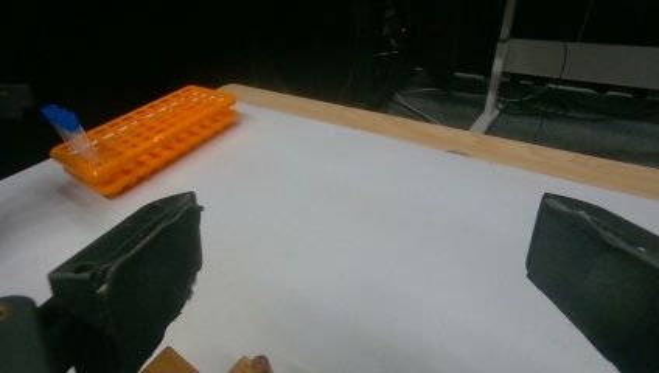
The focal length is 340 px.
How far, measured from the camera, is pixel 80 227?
1.301 feet

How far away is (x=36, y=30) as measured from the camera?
0.886 metres

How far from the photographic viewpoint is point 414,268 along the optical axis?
307 mm

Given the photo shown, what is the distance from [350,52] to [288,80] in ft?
1.171

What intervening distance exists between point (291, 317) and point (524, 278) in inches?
7.93

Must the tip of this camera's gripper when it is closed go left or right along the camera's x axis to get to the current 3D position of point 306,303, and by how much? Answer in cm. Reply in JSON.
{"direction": "left", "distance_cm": 2.7}

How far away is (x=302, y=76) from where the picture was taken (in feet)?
5.538

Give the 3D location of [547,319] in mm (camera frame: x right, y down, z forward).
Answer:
(169, 102, 258)

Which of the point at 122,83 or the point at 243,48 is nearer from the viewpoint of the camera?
the point at 122,83

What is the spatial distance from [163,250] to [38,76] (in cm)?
117.6

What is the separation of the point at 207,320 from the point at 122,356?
24.8 centimetres

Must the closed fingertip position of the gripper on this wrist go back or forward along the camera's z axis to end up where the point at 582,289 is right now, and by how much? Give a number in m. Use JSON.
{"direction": "back", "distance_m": 0.038}

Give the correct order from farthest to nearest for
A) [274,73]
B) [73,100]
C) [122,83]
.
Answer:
1. [274,73]
2. [122,83]
3. [73,100]

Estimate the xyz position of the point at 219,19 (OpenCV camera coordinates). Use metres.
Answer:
(-0.468, -0.725, 1.447)

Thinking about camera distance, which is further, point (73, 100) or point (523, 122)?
point (523, 122)

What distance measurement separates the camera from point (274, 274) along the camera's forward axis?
317mm

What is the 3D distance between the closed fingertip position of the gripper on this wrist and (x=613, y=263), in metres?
0.066

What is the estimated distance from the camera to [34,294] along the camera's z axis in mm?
326

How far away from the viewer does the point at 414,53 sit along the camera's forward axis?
2046 mm

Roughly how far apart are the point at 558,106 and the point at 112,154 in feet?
6.472

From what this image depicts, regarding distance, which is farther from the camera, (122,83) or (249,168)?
(122,83)

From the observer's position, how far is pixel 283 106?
2.106 ft

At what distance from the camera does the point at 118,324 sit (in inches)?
2.36

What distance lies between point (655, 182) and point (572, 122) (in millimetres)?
1478

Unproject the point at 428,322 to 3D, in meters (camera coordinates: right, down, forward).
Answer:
(0.079, 0.107, 0.266)

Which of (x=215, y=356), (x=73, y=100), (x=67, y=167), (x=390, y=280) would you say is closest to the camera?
(x=215, y=356)

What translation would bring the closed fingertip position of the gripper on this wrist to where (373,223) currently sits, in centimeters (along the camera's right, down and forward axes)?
(3.9, 3.0, 24.4)
